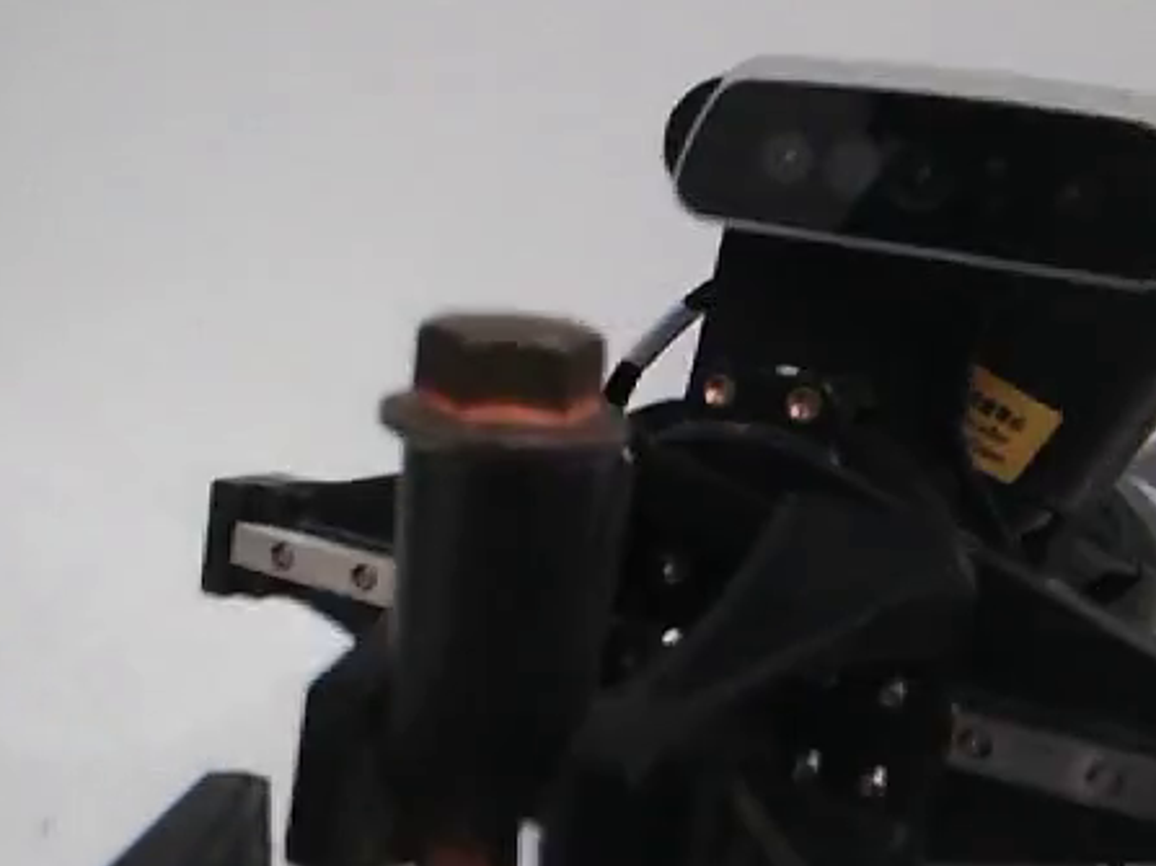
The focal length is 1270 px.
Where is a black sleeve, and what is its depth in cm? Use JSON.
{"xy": [505, 670], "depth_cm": 10.9}
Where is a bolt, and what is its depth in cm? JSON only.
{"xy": [500, 399], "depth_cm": 10.5}
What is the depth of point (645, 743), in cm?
11.0
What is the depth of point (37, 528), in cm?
66.9
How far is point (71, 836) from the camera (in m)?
0.494
